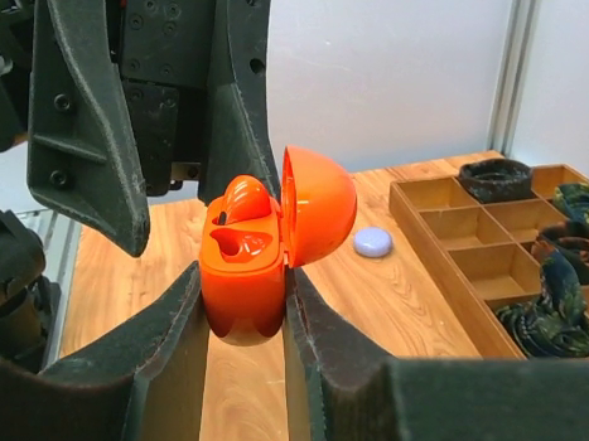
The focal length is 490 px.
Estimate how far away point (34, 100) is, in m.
0.18
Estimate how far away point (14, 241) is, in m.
0.45
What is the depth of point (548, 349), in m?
0.41
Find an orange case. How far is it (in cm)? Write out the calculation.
Position in the image: (268, 236)
Opposite edges: (208, 316), (324, 158)
Size in pixels = √((324 − 208)² + (316 − 158)²) = 196 px
Physical size ≈ 4.8 cm
Distance from the camera = focal length × physical size ÷ size in pixels = 490 × 4.8 ÷ 196 = 12.0 cm
